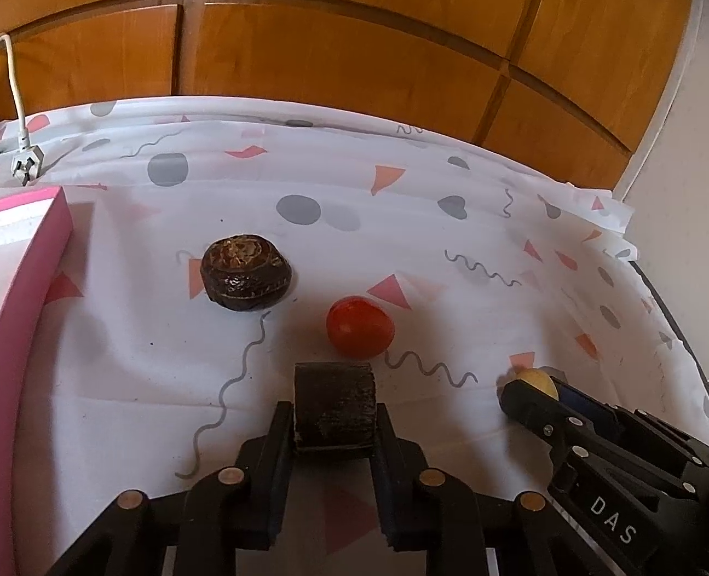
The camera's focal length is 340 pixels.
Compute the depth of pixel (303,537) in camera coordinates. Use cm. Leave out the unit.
8.7
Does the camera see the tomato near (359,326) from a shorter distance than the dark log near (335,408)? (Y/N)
N.
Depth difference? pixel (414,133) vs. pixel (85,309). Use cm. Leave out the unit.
24.9
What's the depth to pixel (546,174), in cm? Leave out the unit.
47.4
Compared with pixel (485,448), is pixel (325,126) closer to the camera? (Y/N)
N.
